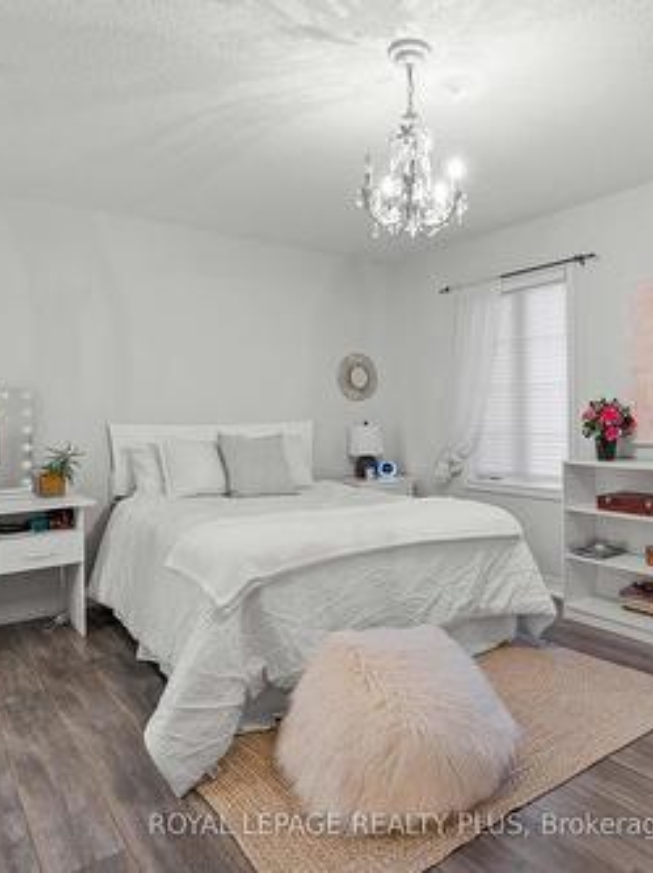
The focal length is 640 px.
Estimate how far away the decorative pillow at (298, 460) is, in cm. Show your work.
Endpoints: (295, 434), (304, 487)
True span ≈ 37.3 cm
Span in pixels = √((304 - 295)² + (487 - 434)²) = 54 px
Distance from the camera = focal length × true span / span in pixels = 640 × 37.3 / 54 = 442.1 cm
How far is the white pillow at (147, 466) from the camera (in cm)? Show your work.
Endpoints: (142, 444), (151, 494)
True span ≈ 32.3 cm
Span in pixels = √((151 - 142)² + (494 - 444)²) = 51 px
Distance from the camera = focal length × true span / span in pixels = 640 × 32.3 / 51 = 405.3 cm
